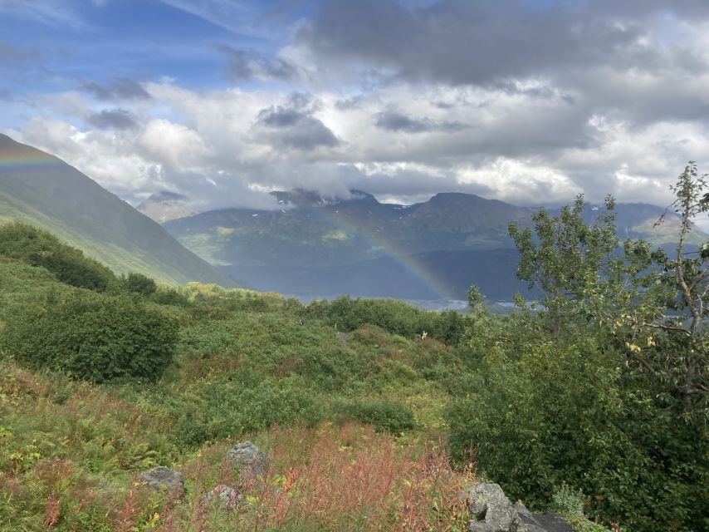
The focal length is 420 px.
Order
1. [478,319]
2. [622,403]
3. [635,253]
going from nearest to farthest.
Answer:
1. [622,403]
2. [635,253]
3. [478,319]

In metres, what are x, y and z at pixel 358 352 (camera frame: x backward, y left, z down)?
(-35.00, -0.31, 7.15)

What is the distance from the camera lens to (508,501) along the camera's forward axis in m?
7.55

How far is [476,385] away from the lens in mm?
17375

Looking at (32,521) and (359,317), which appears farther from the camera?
(359,317)

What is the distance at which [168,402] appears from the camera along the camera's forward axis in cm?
1662

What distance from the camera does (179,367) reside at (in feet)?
73.7

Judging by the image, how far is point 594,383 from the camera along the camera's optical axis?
1035cm

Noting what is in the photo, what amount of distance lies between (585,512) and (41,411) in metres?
13.5

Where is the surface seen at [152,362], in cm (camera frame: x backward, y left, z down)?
(-1992, 949, 450)

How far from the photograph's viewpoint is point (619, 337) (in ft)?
36.9

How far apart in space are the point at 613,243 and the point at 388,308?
4251 centimetres

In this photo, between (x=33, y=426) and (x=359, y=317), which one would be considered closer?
(x=33, y=426)

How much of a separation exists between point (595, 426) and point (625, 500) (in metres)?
1.58

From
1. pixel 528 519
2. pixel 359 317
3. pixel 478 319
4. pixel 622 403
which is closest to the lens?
pixel 528 519

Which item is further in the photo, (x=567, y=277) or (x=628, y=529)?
(x=567, y=277)

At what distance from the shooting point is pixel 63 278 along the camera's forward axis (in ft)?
157

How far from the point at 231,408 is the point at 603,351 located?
1321 centimetres

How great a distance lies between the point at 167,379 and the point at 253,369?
5.10m

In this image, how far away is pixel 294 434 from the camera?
1418cm

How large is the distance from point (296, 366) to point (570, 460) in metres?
18.9

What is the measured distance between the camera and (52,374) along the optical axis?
51.7ft

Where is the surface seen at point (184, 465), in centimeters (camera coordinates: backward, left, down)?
(-1046, 418, 492)
